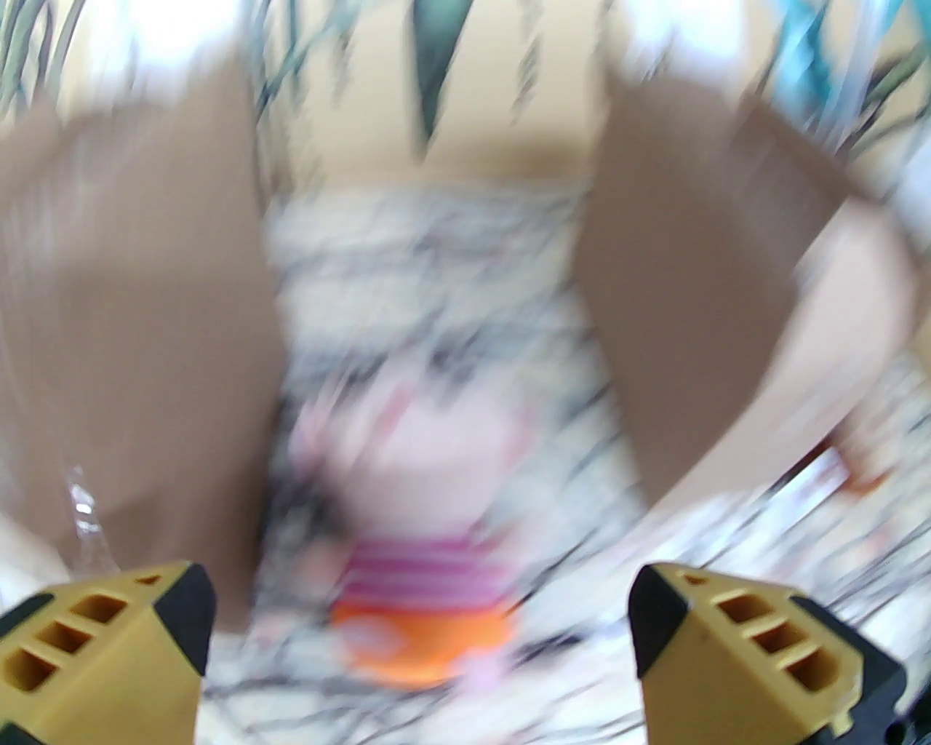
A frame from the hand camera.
Operator: Which way, and how far, should the hand shift sideways to be centered on the doll seen at <428, 509>?
Robot: right by 11 mm
Operator: Forward distance along the gripper's axis, fingertips to the doll seen at <428, 509>?
(A) 36 mm
(B) 56 mm
(C) 89 mm
Robot: (C)
